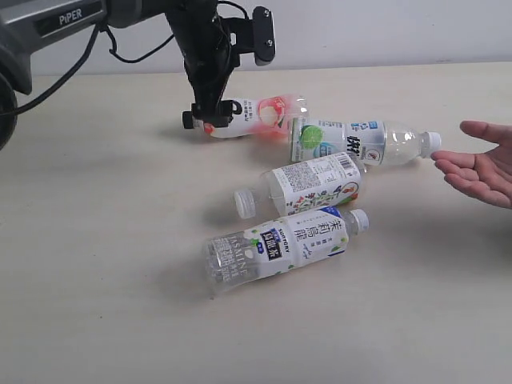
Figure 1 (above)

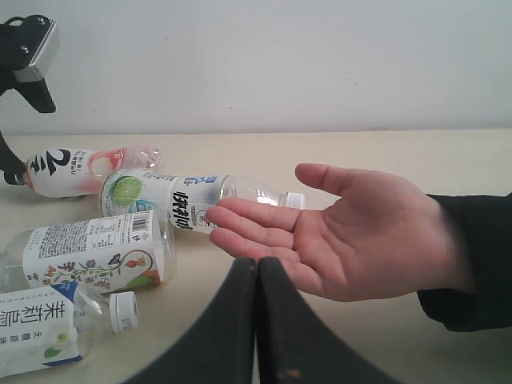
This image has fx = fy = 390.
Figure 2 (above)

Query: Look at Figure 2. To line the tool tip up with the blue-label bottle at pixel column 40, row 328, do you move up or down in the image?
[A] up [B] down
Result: B
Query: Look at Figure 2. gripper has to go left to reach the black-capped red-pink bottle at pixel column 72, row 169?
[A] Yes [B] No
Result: A
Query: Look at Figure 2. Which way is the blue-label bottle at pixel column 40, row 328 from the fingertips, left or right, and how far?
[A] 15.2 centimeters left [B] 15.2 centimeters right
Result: A
